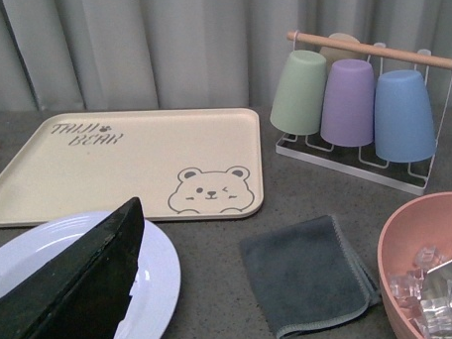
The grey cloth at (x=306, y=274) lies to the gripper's right.
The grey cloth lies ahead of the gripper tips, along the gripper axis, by 8 inches.
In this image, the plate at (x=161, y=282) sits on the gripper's left.
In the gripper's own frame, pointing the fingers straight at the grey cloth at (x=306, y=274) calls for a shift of 1 inch to the right and 11 inches down.
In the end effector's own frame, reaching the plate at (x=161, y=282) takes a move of 4 inches left, 11 inches down and 7 inches forward.
